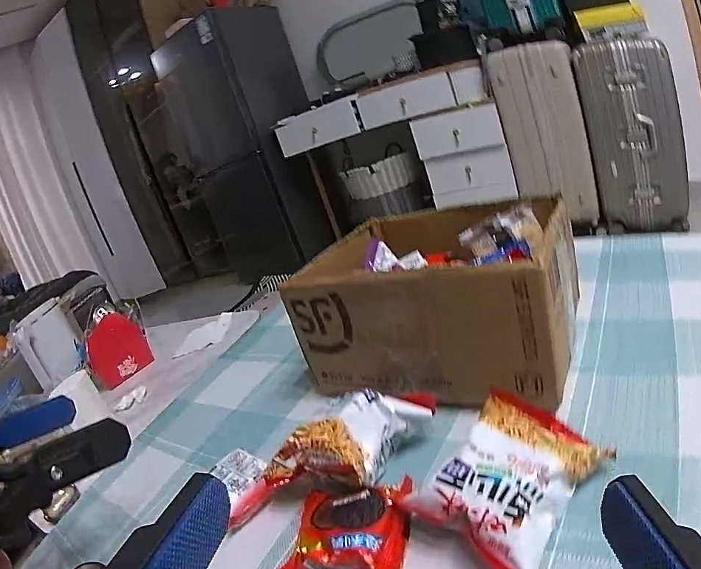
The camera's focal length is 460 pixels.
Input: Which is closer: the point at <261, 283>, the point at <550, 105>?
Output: point at <550, 105>
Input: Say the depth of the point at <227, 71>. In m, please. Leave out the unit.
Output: 1.9
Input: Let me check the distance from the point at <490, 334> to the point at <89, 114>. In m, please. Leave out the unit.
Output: 3.1
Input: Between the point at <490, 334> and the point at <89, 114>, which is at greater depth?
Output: point at <89, 114>
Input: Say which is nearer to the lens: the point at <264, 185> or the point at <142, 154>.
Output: point at <264, 185>
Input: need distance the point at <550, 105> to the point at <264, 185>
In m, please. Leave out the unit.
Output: 1.3
